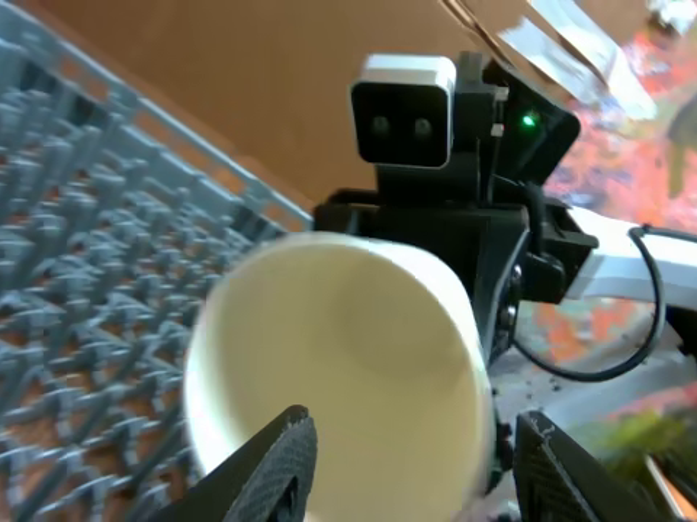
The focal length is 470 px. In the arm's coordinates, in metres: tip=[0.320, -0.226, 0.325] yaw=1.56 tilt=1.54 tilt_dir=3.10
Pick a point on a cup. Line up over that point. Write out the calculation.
Cup: at (336, 331)
Where the gripper would land: below the image
Error right in the image ≈ -0.018 m
Error up in the image ≈ 0.025 m
Image right, in the arm's axes = (cos(yaw), sin(yaw)) = (cos(1.56), sin(1.56)) = (0.011, 1.000)
Image up, in the arm's axes = (-sin(yaw), cos(yaw)) = (-1.000, 0.011)
Move = error right × image right + error up × image up = -0.018 × (0.011, 1.000) + 0.025 × (-1.000, 0.011) = (-0.025, -0.018) m
New position = tip + move = (0.320, -0.226) + (-0.025, -0.018) = (0.295, -0.244) m
Length of the move = √((-0.025)² + (-0.018)²) = 0.031 m
Lined up to begin with (within 0.02 m)? 0.031 ≥ 0.02, so no
